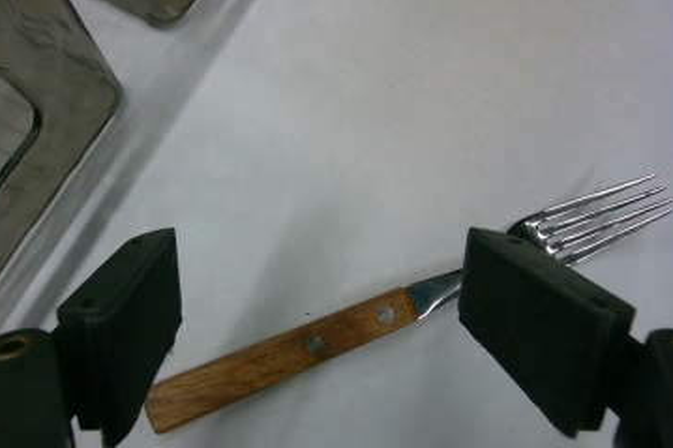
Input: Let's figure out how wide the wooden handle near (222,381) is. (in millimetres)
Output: Just about 14 millimetres.
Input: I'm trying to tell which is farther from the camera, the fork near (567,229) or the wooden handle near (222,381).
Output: The fork sits farther back.
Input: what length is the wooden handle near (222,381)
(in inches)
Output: I'd guess 4 inches.
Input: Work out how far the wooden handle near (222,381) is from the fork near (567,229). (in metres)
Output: It comes to 0.15 metres.
